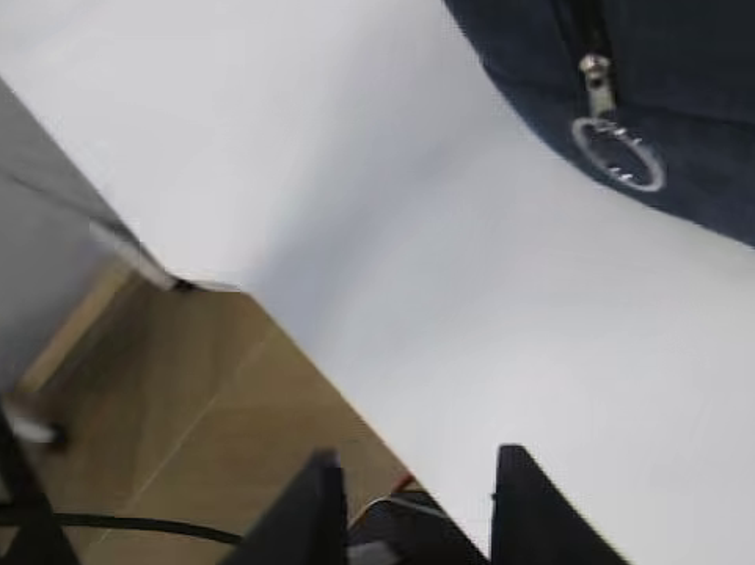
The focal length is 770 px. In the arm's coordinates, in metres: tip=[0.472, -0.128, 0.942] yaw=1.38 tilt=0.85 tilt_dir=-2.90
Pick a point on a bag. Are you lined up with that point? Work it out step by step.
Bag: at (752, 115)
Where the gripper would land, going straight down: (621, 552)
Gap right in the picture ≈ 0.060 m
Gap up in the picture ≈ 0.095 m
Picture right, in the arm's axes = (cos(yaw), sin(yaw)) = (cos(1.38), sin(1.38)) = (0.190, 0.982)
Picture up, in the arm's axes = (-sin(yaw), cos(yaw)) = (-0.982, 0.190)
Move = gap right × picture right + gap up × picture up = 0.060 × (0.190, 0.982) + 0.095 × (-0.982, 0.190) = (-0.082, 0.077) m
Goal = tip + move = (0.472, -0.128) + (-0.082, 0.077) = (0.390, -0.051) m
Length of the move = √((-0.082)² + 0.077²) = 0.112 m
Lined up (within 0.02 m)? 0.112 ≥ 0.02, so no
